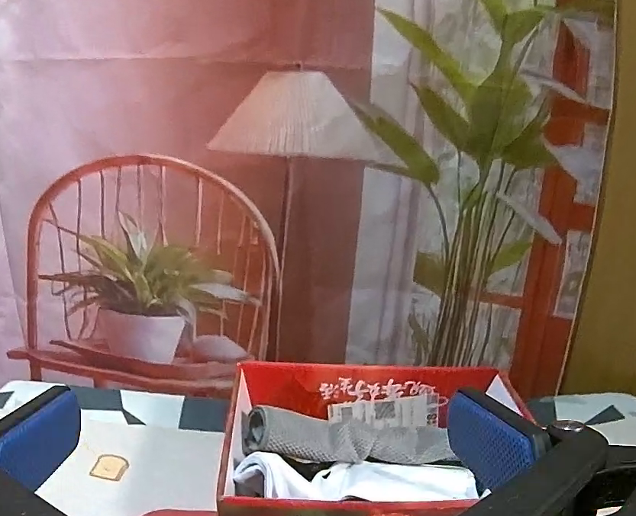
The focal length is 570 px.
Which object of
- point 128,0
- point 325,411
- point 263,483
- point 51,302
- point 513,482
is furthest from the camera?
point 51,302

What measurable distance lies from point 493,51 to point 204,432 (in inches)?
25.94

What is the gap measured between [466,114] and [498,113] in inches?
1.93

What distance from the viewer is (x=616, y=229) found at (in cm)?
83.4

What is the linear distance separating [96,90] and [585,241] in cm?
79.5

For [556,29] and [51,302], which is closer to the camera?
[556,29]

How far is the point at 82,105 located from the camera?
0.77m

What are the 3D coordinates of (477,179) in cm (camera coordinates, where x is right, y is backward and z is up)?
(23.9, -82.1, 11.6)

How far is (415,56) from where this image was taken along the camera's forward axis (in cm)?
75.8

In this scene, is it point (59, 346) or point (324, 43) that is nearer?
point (324, 43)

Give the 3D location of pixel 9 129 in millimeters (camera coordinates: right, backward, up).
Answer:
(-473, -771, 202)

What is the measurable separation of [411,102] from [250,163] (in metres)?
0.25

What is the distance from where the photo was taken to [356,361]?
923 millimetres

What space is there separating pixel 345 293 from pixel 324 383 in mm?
270

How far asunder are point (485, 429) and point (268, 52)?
71.6 centimetres

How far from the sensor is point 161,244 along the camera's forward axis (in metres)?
0.84

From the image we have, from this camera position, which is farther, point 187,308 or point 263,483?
point 187,308

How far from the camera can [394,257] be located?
86.0 cm

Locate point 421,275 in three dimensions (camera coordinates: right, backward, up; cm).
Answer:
(16.0, -87.1, -2.7)

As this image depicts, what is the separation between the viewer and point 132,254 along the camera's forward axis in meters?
0.84

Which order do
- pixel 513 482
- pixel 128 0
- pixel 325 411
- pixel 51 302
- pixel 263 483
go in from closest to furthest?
pixel 513 482 < pixel 263 483 < pixel 325 411 < pixel 128 0 < pixel 51 302

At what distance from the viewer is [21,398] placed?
71.1 centimetres

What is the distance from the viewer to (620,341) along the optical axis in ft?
2.85
